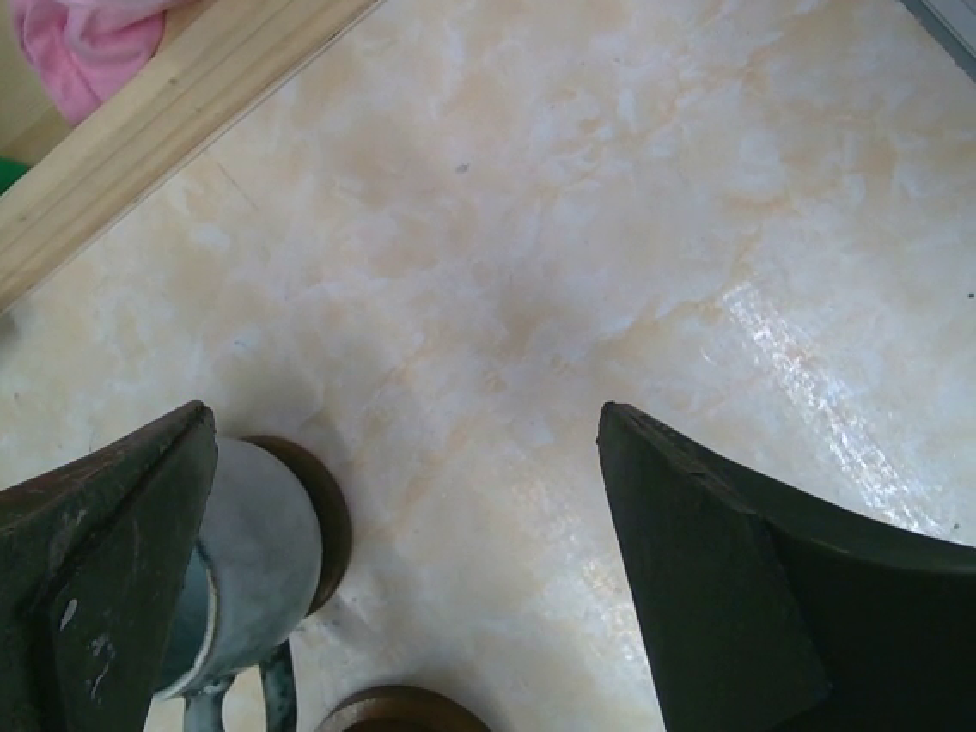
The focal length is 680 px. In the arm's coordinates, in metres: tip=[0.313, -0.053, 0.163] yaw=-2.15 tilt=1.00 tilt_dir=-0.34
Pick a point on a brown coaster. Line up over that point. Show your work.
Brown coaster: pixel (313, 475)
Going straight down, the gripper lands at: (532, 400)
Error right in the picture ≈ -0.103 m
Error up in the picture ≈ -0.036 m
Picture right, in the arm's axes = (cos(yaw), sin(yaw)) = (cos(-2.15), sin(-2.15)) = (-0.547, -0.837)
Picture up, in the arm's axes = (-sin(yaw), cos(yaw)) = (0.837, -0.547)
Move = error right × picture right + error up × picture up = -0.103 × (-0.547, -0.837) + (-0.036) × (0.837, -0.547) = (0.026, 0.106) m
Goal = tip + move = (0.313, -0.053) + (0.026, 0.106) = (0.339, 0.053) m
Length of the move = √(0.026² + 0.106²) = 0.109 m
Lined up already (within 0.02 m)? 0.109 ≥ 0.02, so no
